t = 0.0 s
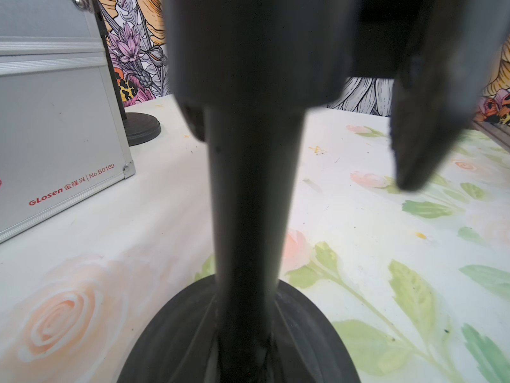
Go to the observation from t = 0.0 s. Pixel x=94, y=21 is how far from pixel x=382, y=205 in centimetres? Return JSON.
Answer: {"estimate_cm": 31.6}
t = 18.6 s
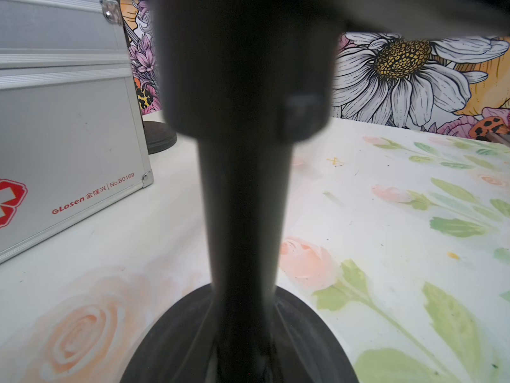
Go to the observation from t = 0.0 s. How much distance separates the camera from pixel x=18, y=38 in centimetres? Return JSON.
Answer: {"estimate_cm": 13.4}
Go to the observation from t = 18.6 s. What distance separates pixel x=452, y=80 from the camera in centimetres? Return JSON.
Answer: {"estimate_cm": 48.1}
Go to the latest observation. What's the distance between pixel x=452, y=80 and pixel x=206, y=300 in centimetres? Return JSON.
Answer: {"estimate_cm": 64.4}
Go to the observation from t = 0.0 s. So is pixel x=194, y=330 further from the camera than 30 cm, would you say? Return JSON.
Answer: {"estimate": false}
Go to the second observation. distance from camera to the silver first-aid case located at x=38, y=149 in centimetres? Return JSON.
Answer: {"estimate_cm": 14.8}
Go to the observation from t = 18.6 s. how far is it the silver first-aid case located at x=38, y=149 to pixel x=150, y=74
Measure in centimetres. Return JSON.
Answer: {"estimate_cm": 45.4}
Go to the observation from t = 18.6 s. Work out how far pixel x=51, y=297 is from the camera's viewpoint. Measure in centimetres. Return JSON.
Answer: {"estimate_cm": 13.7}
